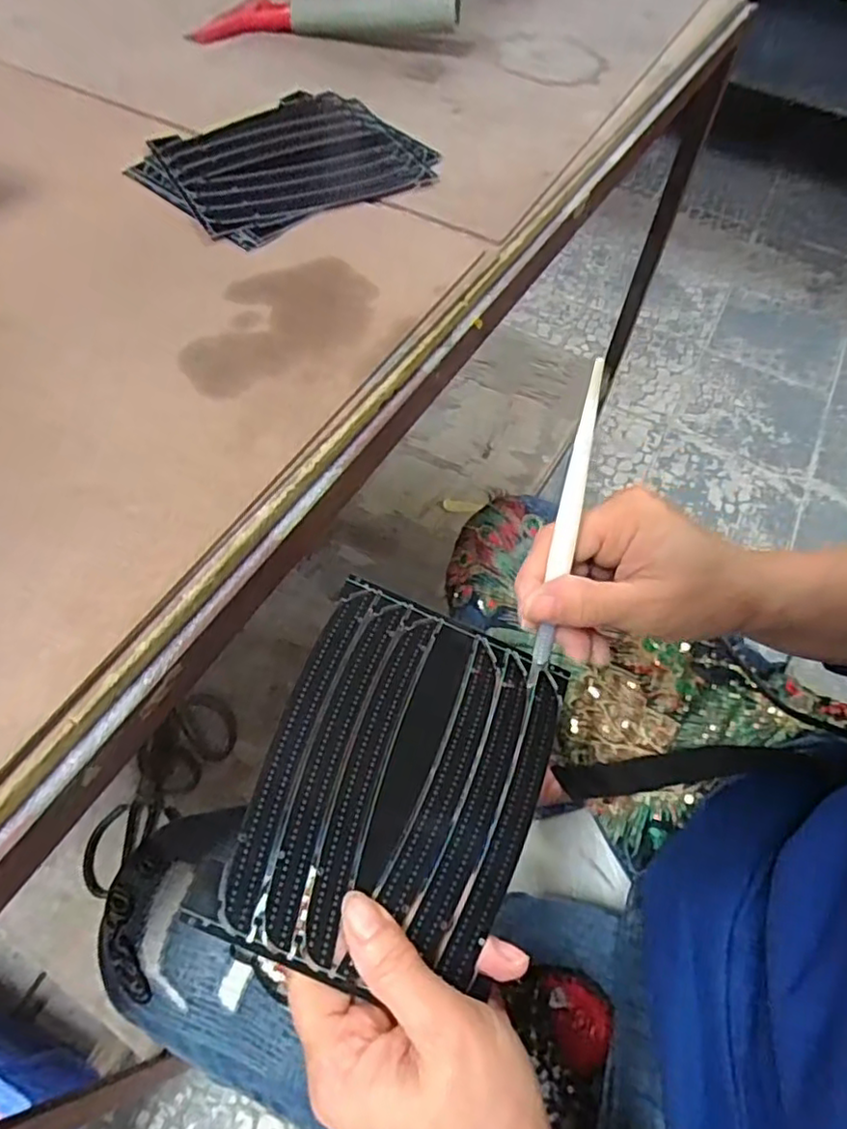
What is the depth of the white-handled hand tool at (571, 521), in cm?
27.9
